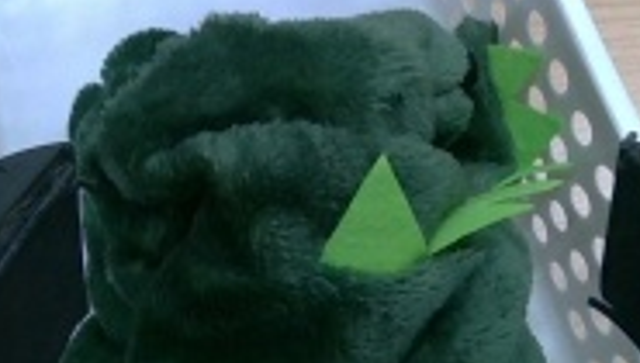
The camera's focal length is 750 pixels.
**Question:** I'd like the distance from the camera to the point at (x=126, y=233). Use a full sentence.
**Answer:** The point at (x=126, y=233) has a depth from the camera of 155 mm.

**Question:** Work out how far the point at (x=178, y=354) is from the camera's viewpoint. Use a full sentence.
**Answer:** Seen from the camera, the point at (x=178, y=354) lies at a depth of 138 mm.

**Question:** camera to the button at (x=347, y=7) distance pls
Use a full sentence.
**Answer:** I can't find the button in this picture.

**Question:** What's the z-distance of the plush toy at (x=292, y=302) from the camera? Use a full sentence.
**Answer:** The z-distance from the camera to the plush toy at (x=292, y=302) is 126 mm.

